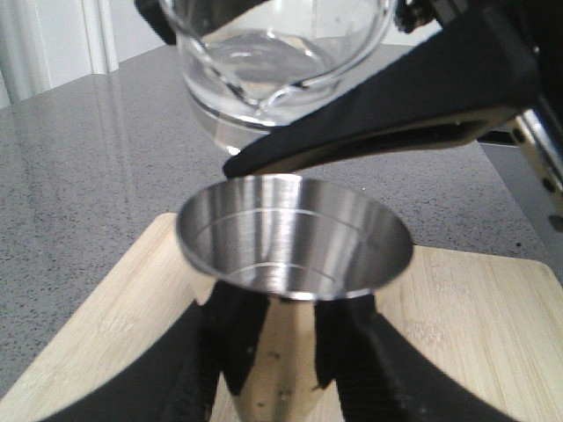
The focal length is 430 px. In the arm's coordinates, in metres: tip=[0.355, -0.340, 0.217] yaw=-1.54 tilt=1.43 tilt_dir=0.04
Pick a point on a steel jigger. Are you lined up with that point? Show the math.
Steel jigger: at (294, 243)
Where the gripper would land if lowered straight down: (280, 316)
Offset right in the image ≈ 0.003 m
Offset up in the image ≈ 0.005 m
Image right, in the arm's axes = (cos(yaw), sin(yaw)) = (cos(-1.54), sin(-1.54)) = (0.031, -1.000)
Image up, in the arm's axes = (-sin(yaw), cos(yaw)) = (1.000, 0.031)
Move = offset right * image right + offset up * image up = 0.003 * (0.031, -1.000) + 0.005 * (1.000, 0.031) = (0.005, -0.003) m
Target = tip + move = (0.355, -0.340) + (0.005, -0.003) = (0.360, -0.343) m
Length of the move = sqrt(0.005^2 + (-0.003)^2) = 0.006 m
Lined up (within 0.02 m)? 0.006 < 0.02, so yes
